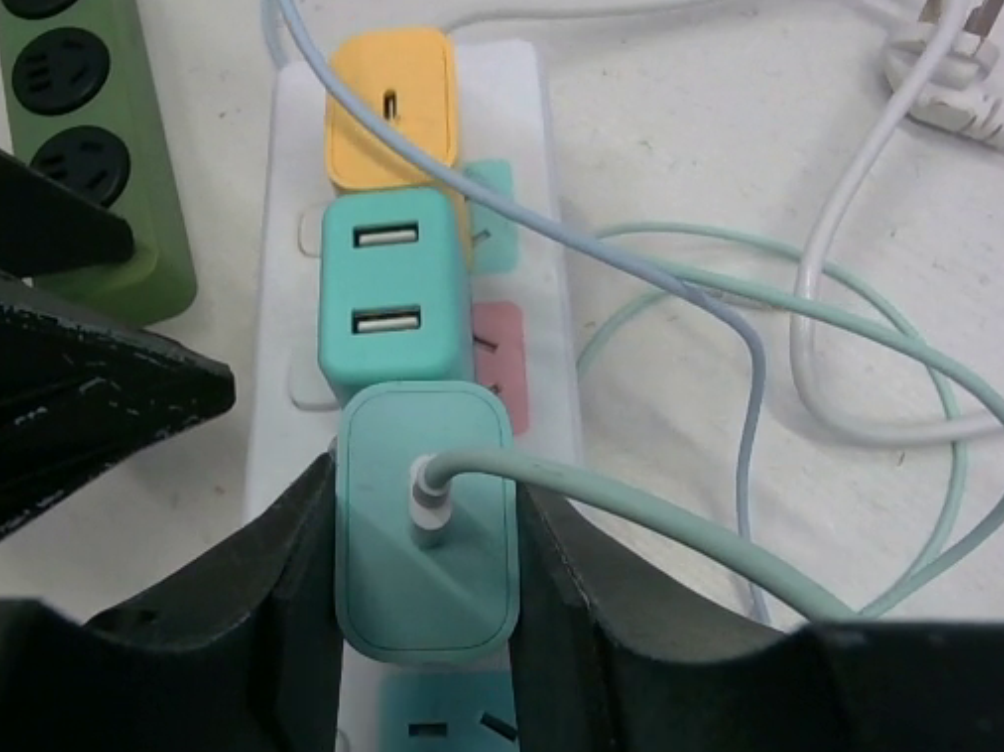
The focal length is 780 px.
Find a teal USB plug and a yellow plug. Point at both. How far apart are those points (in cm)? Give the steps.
Teal USB plug: pixel (393, 314), depth ≈ 13.8 cm
Yellow plug: pixel (399, 70), depth ≈ 16.1 cm
Offset across the image ≈ 5.3 cm
Depth offset = 16.1 − 13.8 = 2.3 cm
Distance = √(offset across the image² + depth offset²) = √(5.3² + 2.3²) = 5.8 cm
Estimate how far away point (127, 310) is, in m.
0.263
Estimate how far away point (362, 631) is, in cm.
11.7
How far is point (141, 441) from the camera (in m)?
0.183
